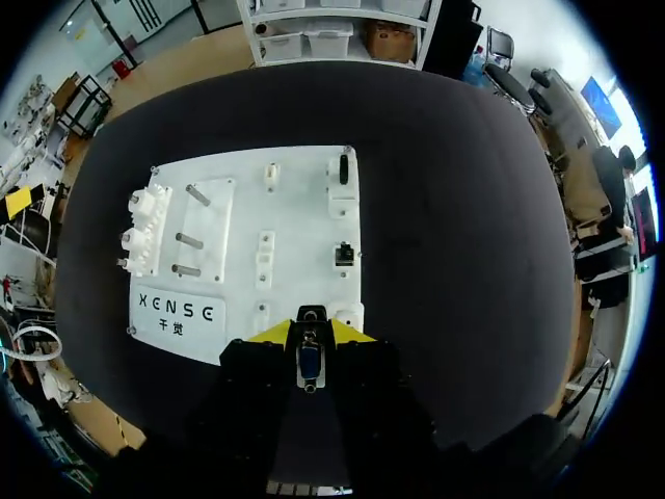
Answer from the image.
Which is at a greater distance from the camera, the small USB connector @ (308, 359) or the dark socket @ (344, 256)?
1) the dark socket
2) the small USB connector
1)
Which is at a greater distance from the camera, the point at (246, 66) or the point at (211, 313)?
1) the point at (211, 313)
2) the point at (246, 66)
2)
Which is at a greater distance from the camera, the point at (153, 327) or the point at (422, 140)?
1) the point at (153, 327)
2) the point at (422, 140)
2)
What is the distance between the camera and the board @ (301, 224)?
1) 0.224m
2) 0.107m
1)
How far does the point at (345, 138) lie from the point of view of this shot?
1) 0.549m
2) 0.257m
2)
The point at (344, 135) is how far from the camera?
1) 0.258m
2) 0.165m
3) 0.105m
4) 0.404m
1)
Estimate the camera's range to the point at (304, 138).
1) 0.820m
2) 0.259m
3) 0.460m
2)
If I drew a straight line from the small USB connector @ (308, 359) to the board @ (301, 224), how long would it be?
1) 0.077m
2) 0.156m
2)
